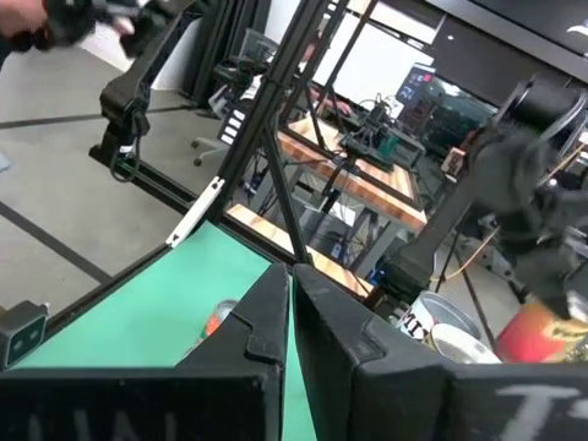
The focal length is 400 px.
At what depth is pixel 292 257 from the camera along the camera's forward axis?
77.3cm

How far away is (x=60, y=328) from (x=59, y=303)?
124.7 centimetres

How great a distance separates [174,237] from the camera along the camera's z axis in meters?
0.67

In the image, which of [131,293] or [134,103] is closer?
[131,293]

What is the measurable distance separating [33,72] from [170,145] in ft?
4.56

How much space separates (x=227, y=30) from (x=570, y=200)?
171.91 inches

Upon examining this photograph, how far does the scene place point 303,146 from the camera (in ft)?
6.00

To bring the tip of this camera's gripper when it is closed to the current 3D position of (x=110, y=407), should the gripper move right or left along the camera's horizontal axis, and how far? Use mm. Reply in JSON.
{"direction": "left", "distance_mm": 17}

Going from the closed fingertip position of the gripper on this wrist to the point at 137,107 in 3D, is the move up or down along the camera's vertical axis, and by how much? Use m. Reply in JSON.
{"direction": "up", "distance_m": 0.224}

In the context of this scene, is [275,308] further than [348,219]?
No

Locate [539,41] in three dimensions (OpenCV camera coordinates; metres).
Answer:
(2.123, -1.560, 3.623)

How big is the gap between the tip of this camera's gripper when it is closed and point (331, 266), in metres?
0.78

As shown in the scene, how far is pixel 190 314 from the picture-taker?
539mm

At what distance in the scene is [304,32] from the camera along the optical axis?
2.028ft

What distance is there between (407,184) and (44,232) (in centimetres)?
179.7

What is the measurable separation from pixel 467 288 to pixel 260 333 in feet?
13.64

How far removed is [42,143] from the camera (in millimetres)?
2383

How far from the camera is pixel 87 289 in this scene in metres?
1.59

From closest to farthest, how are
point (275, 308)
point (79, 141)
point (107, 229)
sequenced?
point (275, 308)
point (107, 229)
point (79, 141)

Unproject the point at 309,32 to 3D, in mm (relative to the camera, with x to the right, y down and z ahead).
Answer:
(23, -293, 621)

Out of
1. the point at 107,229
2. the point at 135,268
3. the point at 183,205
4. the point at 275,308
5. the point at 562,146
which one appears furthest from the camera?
the point at 107,229

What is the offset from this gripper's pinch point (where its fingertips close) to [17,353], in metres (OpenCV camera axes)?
(-0.258, 0.106, 0.238)

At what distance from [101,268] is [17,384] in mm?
1918

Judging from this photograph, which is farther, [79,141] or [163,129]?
[163,129]

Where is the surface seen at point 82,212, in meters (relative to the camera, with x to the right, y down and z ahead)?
(-1.113, -0.042, 2.008)

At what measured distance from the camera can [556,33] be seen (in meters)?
3.58

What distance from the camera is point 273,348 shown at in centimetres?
6.4
